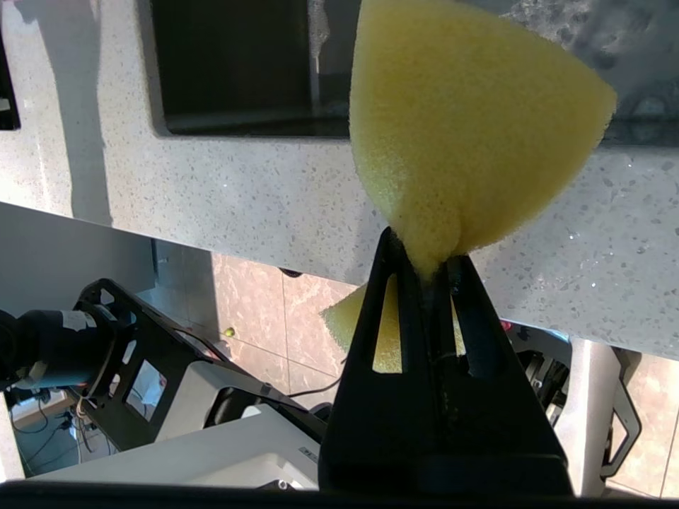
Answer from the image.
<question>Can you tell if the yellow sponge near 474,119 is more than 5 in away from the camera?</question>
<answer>No</answer>
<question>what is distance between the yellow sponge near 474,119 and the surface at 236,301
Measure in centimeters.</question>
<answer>184.6 cm</answer>
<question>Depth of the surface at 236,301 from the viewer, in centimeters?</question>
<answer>187.3 cm</answer>
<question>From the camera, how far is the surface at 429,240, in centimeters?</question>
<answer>9.9 cm</answer>
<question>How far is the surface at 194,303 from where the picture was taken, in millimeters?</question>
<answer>2060 mm</answer>
